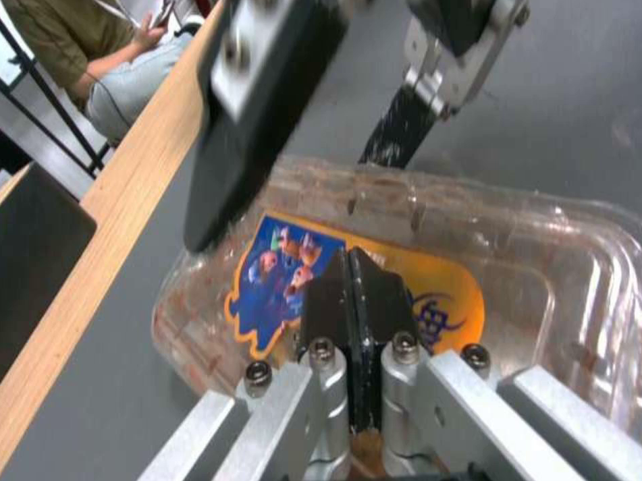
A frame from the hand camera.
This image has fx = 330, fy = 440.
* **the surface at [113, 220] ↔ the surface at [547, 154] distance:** 40.2cm.
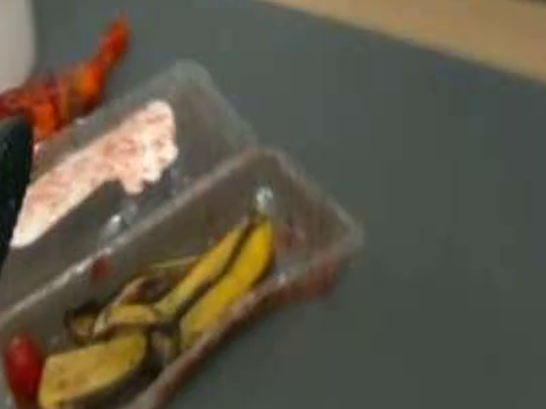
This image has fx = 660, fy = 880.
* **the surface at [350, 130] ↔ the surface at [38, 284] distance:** 23.5cm.
